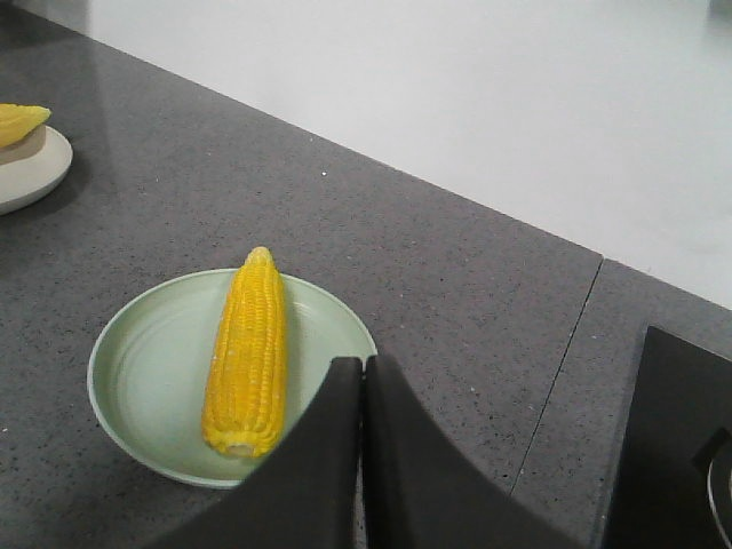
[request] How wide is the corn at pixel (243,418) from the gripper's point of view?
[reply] About 4.8 centimeters.
